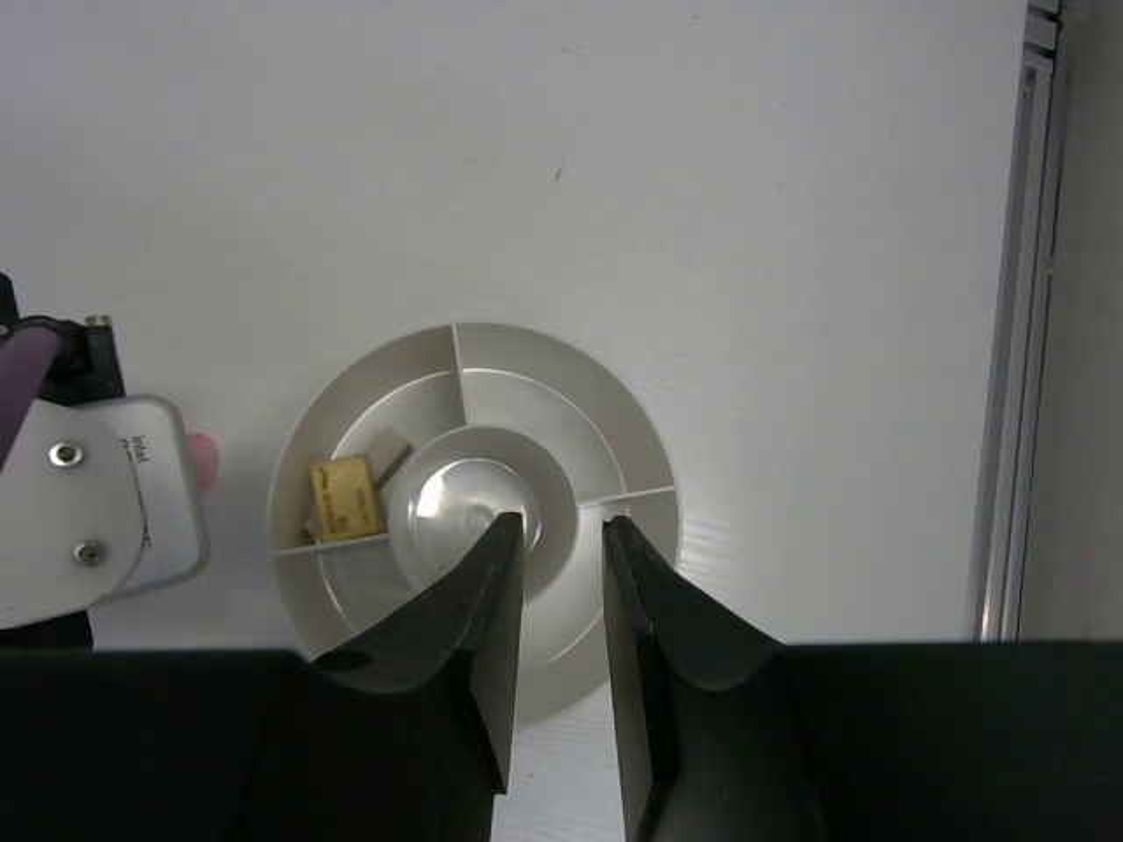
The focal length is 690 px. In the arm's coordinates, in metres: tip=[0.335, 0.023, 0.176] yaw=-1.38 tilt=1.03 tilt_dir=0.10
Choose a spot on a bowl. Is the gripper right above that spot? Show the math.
Bowl: at (527, 342)
Where the gripper would land: (526, 536)
Offset right in the picture: about 0.002 m
Offset up in the picture: about 0.073 m
Picture right, in the arm's axes = (cos(yaw), sin(yaw)) = (cos(-1.38), sin(-1.38)) = (0.190, -0.982)
Picture up, in the arm's axes = (-sin(yaw), cos(yaw)) = (0.982, 0.190)
Move = offset right * picture right + offset up * picture up = 0.002 * (0.190, -0.982) + 0.073 * (0.982, 0.190) = (0.072, 0.012) m
New position = tip + move = (0.335, 0.023) + (0.072, 0.012) = (0.407, 0.035) m
Length of the move = sqrt(0.072^2 + 0.012^2) = 0.073 m
Lined up (within 0.02 m)? 0.073 >= 0.02, so no
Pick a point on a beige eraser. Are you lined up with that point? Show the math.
Beige eraser: at (346, 497)
Where the gripper would land: (526, 536)
Offset right in the picture: about -0.065 m
Offset up in the picture: about 0.016 m
Picture right, in the arm's axes = (cos(yaw), sin(yaw)) = (cos(-1.38), sin(-1.38)) = (0.190, -0.982)
Picture up, in the arm's axes = (-sin(yaw), cos(yaw)) = (0.982, 0.190)
Move = offset right * picture right + offset up * picture up = -0.065 * (0.190, -0.982) + 0.016 * (0.982, 0.190) = (0.003, 0.067) m
New position = tip + move = (0.335, 0.023) + (0.003, 0.067) = (0.338, 0.090) m
Length of the move = sqrt(0.003^2 + 0.067^2) = 0.067 m
Lined up (within 0.02 m)? 0.067 >= 0.02, so no
